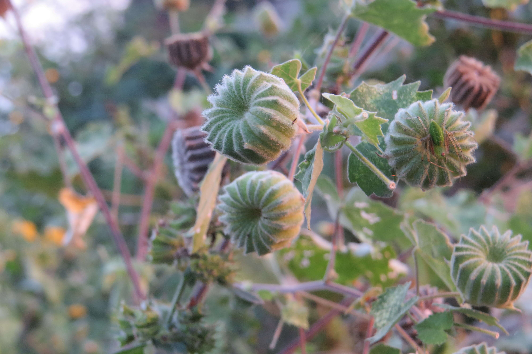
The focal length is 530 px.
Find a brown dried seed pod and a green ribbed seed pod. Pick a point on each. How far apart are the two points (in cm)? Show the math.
Brown dried seed pod: pixel (191, 158), depth ≈ 12.6 cm
Green ribbed seed pod: pixel (251, 116), depth ≈ 9.6 cm
Offset in the image plane ≈ 1.6 cm
Depth offset = 12.6 − 9.6 = 3.0 cm
Distance = √(offset in the image plane² + depth offset²) = √(1.6² + 3.0²) = 3.4 cm
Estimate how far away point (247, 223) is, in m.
0.107
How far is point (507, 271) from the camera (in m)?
0.102
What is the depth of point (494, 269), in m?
0.102
